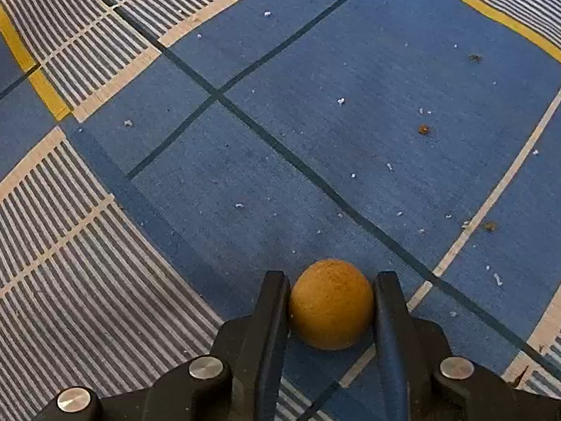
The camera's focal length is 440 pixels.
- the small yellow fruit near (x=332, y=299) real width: 0.02 m
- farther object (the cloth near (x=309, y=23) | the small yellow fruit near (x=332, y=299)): the cloth
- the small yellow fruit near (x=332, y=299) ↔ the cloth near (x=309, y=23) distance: 0.11 m
